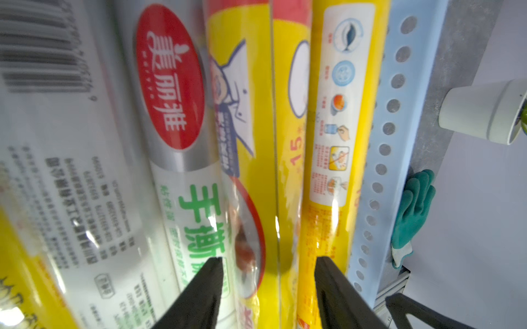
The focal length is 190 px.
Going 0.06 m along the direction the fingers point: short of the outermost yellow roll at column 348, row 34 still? no
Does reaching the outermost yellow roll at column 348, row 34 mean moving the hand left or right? right
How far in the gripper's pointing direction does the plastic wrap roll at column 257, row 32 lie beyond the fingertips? 5 mm
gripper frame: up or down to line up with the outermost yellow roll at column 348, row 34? up
